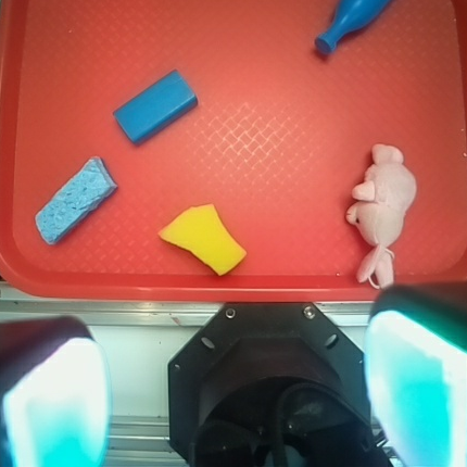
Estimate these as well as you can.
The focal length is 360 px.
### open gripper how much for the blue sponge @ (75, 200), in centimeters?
2.9

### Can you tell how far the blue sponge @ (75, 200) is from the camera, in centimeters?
26.9

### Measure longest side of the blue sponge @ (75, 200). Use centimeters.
7.1

